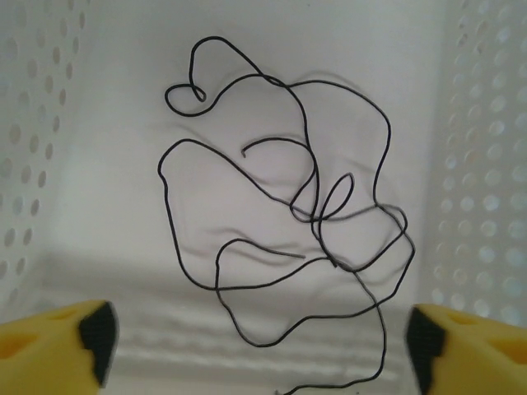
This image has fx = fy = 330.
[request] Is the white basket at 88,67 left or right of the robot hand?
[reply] left
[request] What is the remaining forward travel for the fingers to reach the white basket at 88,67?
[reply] approximately 0.132 m
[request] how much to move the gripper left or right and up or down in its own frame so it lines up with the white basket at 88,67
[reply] left by 0.101 m; up by 0.059 m
